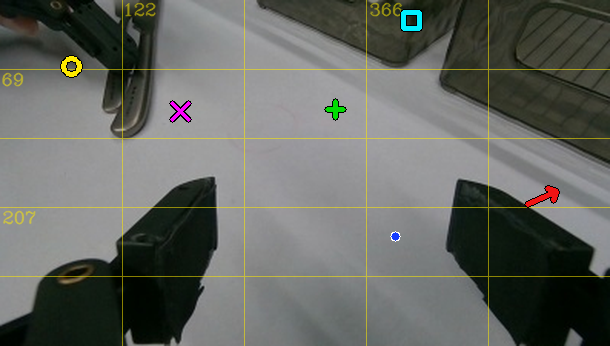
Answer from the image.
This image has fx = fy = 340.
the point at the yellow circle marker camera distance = 9.5 inches.
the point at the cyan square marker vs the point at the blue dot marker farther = The point at the cyan square marker.
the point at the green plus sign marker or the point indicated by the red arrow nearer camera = The point indicated by the red arrow.
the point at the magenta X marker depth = 8.0 inches.
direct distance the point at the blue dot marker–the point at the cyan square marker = 5.1 inches.
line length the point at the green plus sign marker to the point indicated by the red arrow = 4.6 inches.
